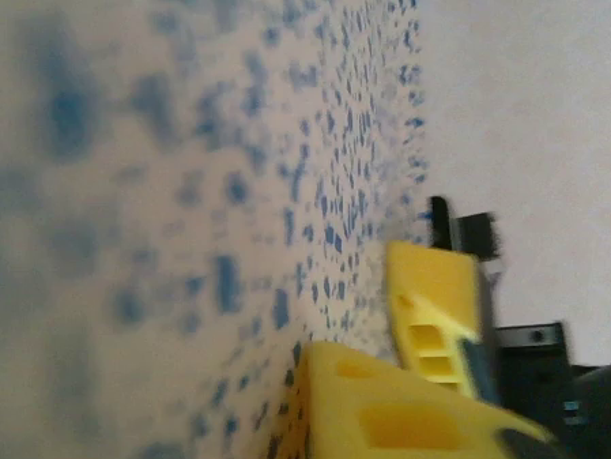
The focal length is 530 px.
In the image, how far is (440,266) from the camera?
18.3 centimetres

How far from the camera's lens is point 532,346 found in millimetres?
229

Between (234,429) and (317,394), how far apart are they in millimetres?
12

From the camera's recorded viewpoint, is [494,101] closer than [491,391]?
No

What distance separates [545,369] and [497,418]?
0.17m

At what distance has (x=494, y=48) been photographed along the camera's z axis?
2.076ft

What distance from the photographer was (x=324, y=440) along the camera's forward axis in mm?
63

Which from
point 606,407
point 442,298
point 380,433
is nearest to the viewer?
point 380,433

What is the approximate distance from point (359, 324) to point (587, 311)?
0.56 m

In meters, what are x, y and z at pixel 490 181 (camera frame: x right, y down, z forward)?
(0.210, -0.055, 0.627)

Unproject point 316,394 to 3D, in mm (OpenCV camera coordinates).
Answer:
(1, 22, 74)

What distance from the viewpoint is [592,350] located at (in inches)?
23.89

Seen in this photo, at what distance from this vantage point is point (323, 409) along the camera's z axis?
0.230 ft

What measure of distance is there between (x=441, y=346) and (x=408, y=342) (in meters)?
0.01

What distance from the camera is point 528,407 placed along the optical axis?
20.7 centimetres

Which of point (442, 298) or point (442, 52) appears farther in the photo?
point (442, 52)

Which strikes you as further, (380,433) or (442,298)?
(442,298)

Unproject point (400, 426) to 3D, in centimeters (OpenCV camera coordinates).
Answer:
(1.3, 2.6, 7.4)

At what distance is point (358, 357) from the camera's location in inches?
3.36

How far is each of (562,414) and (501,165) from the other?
466 millimetres

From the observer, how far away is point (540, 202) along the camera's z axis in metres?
0.62

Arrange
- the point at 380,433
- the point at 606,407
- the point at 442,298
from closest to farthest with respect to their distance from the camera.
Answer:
1. the point at 380,433
2. the point at 442,298
3. the point at 606,407

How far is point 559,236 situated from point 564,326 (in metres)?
0.42
